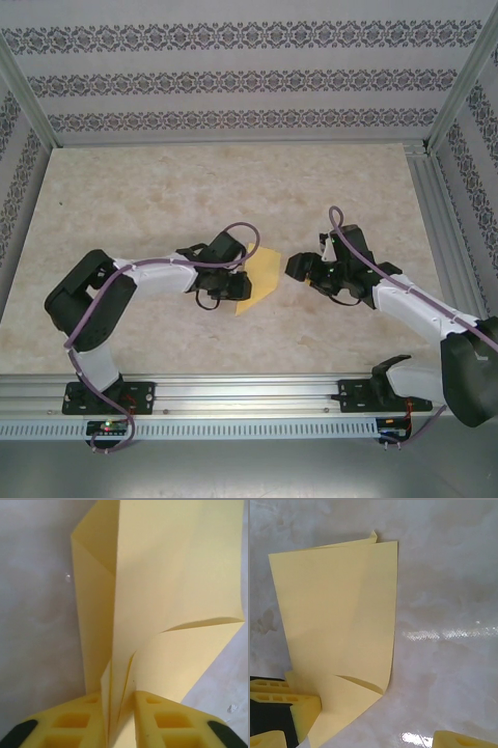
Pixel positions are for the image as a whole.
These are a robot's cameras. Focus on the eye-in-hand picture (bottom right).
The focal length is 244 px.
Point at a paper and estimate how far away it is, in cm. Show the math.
Position in the image: (339, 617)
Opposite edges: (332, 544), (357, 716)
Span in the image = √((357 − 332)² + (716 − 544)²) = 174 px
Actual span ≈ 14.3 cm
Distance from the camera = focal length × actual span / span in the image = 244 × 14.3 / 174 = 20.1 cm
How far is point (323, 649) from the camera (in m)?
0.215
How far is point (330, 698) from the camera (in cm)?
21.7
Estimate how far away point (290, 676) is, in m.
0.233
